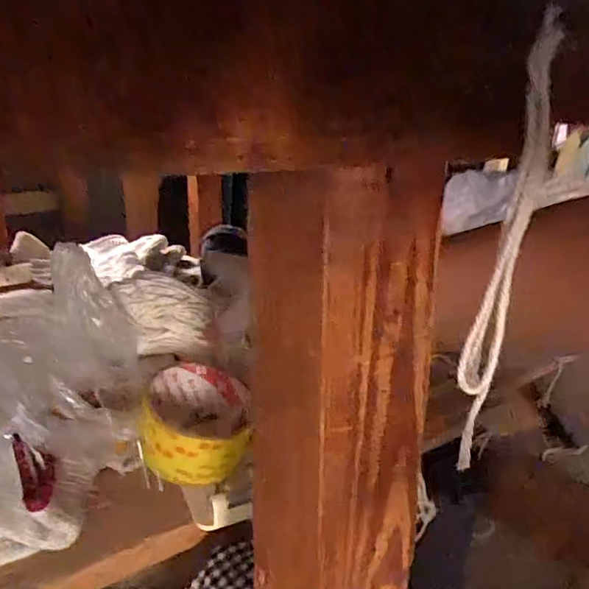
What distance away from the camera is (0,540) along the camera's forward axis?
1.146 feet

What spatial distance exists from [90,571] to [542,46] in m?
0.384

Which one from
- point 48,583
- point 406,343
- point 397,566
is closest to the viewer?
point 406,343

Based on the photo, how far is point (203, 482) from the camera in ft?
1.251

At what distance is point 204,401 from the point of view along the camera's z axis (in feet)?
1.463

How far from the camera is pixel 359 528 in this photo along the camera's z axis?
21.3cm

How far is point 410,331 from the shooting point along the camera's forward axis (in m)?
0.203

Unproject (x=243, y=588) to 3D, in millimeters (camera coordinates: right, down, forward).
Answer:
(-33, 187, 347)

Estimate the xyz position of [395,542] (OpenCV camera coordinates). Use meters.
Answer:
(0.043, 0.105, 0.231)

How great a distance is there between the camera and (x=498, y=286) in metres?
0.200

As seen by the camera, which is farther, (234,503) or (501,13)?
(234,503)

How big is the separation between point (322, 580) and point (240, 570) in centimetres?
17.9

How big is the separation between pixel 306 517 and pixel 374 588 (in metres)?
0.049

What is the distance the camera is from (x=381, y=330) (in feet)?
0.637

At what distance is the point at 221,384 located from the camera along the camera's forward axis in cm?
43.7

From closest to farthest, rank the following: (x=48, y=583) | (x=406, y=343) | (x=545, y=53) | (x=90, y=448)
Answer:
1. (x=545, y=53)
2. (x=406, y=343)
3. (x=48, y=583)
4. (x=90, y=448)

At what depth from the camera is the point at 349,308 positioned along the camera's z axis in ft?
0.599

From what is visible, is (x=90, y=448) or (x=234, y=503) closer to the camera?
(x=234, y=503)

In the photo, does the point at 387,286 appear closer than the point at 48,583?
Yes

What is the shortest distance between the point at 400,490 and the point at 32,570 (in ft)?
0.852

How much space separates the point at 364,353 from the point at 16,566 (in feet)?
0.969

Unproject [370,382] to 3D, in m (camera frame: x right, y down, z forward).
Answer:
(0.028, 0.032, 0.198)

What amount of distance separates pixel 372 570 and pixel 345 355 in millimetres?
101
